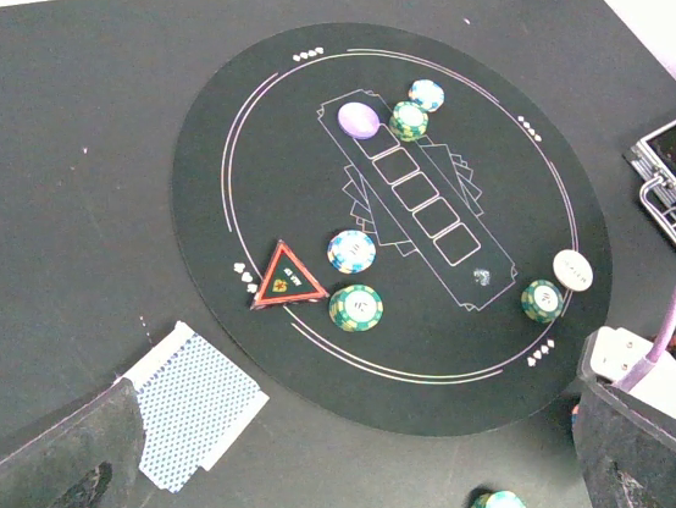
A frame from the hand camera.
Suppose a radar at the camera lens pinged once. Would the echo off the blue-backed card deck at column 189, row 404 arrive after the echo off the white disc at column 572, row 269? No.
If this photo were cut into a left photo and a right photo, which one, left or right, would the blue-backed card deck at column 189, row 404 mostly be missing from? Right.
After turning the picture upside down, would the purple disc at column 358, row 120 end up nearer the top edge than the white disc at column 572, row 269? No.
Is it correct to say that the blue-backed card deck at column 189, row 404 sits nearer to the camera than the purple disc at column 358, row 120? Yes.
To narrow the gap between the purple disc at column 358, row 120 and the blue-backed card deck at column 189, row 404 by nudging only the blue-backed card deck at column 189, row 404, which side of the blue-backed card deck at column 189, row 404 do you touch, right or left, in the camera's view? Left.
Is the list [the red triangle at column 286, row 275, the white disc at column 572, row 269] already sorted by image x from smallest to largest, with x growing rightward? Yes.
